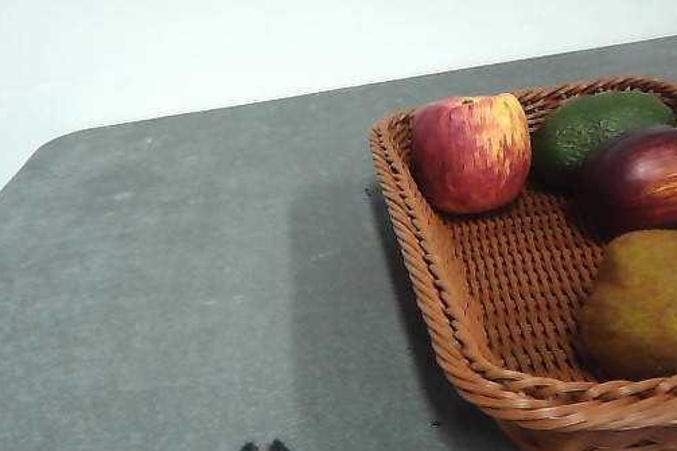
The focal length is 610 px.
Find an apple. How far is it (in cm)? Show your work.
Location: (471, 154)
Edges: (466, 97), (474, 211)
Span in the image = sqrt((474 - 466)^2 + (211 - 97)^2) = 114 px
Actual span: about 6.7 cm
Distance = focal length * actual span / span in the image = 610 * 6.7 / 114 = 35.9 cm
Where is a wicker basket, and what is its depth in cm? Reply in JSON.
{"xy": [501, 278], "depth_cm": 33.2}
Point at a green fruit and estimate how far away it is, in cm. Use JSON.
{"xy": [584, 123], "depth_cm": 36.5}
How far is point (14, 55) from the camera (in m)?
0.68
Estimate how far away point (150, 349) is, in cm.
34.8
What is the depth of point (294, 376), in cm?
31.1
